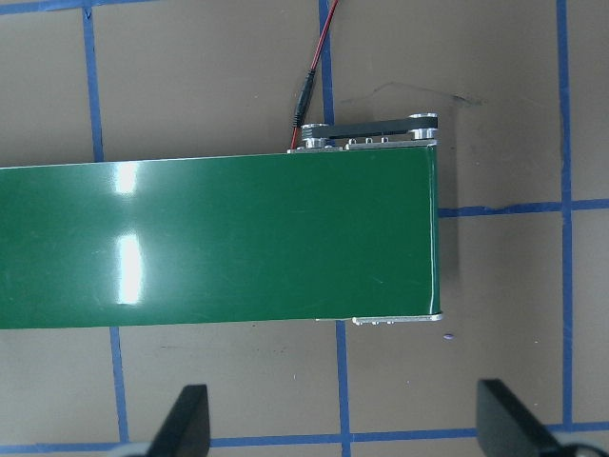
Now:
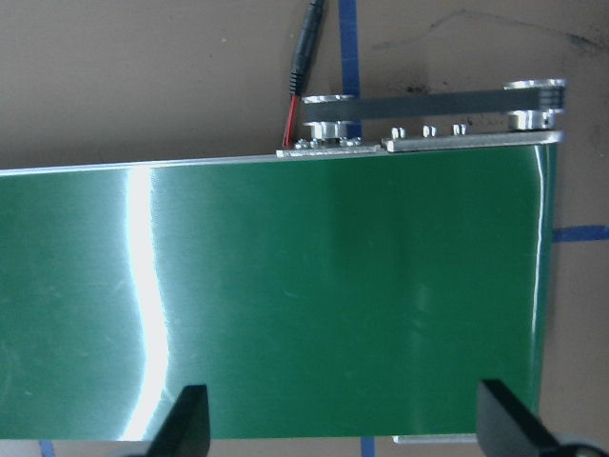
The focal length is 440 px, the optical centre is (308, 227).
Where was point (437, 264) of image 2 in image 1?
[375, 212]
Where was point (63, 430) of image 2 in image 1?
[151, 321]
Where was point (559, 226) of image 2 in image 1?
[457, 206]
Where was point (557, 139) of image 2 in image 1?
[435, 143]
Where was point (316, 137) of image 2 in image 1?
[308, 146]
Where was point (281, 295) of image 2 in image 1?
[288, 232]
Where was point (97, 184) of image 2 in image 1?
[188, 167]
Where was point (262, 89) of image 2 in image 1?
[277, 123]
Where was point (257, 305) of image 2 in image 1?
[274, 237]
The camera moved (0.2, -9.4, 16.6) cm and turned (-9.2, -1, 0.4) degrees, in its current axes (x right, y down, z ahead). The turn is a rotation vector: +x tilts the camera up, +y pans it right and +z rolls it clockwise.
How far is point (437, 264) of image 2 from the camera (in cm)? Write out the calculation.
Same point in image 1: (375, 212)
Lens distortion: small
Corrected for the turn = (375, 212) rotated by (9.2, 1, -0.4) degrees = (384, 140)
Shift in y = 140 - 264 = -124 px
Pixels from centre = 140 - 227 = -87 px
Depth = (focal length · move down - pixels from centre · move ahead) / shift = (440 · (-9.4) - (-87) · 16.6) / (-124) = (-4136 - (-1444.2)) / (-124) = -2691.8 / (-124) = 21.7 cm
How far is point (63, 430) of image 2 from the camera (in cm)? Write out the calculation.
Same point in image 1: (151, 321)
Lens distortion: small
Corrected for the turn = (151, 321) rotated by (9.2, 1, -0.4) degrees = (163, 250)
Shift in y = 250 - 430 = -180 px
Pixels from centre = 250 - 227 = 23 px
Depth = (focal length · move down - pixels from centre · move ahead) / shift = (440 · (-9.4) - 23 · 16.6) / (-180) = (-4136 - 381.8) / (-180) = -4517.8 / (-180) = 25.1 cm
